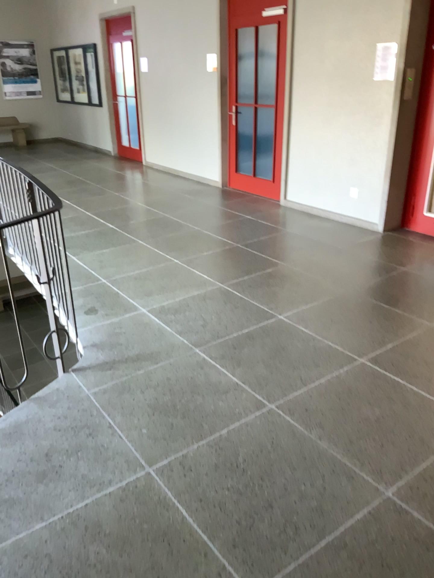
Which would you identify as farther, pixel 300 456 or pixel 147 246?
pixel 147 246

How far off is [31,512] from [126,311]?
170 centimetres

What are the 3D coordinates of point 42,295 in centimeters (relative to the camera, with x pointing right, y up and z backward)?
(-90, -7, -250)

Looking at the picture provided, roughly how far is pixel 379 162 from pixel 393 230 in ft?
2.30

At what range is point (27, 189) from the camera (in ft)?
12.1

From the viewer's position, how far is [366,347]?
115 inches

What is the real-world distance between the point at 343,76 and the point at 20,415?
4.36 metres

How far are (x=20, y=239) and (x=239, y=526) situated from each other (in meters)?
3.32

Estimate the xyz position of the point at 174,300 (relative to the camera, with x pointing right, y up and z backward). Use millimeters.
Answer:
(-308, -129, -3551)

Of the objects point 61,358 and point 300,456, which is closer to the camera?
point 300,456

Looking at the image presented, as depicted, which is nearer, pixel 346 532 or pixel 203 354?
pixel 346 532

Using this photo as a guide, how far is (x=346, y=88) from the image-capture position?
16.1 ft

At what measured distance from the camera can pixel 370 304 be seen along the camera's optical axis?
343 cm

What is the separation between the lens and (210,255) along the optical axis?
4.41m

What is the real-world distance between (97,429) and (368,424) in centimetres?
128

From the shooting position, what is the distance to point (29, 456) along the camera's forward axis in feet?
6.93

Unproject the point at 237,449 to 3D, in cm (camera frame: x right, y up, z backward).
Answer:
(9, -74, -214)

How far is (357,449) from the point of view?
2.13m

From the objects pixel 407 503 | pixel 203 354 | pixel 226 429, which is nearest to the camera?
pixel 407 503

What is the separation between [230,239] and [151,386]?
8.12 ft

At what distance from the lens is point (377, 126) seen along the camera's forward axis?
15.3ft

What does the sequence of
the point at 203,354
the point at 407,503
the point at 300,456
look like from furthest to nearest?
the point at 203,354 → the point at 300,456 → the point at 407,503

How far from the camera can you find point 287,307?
3422 mm
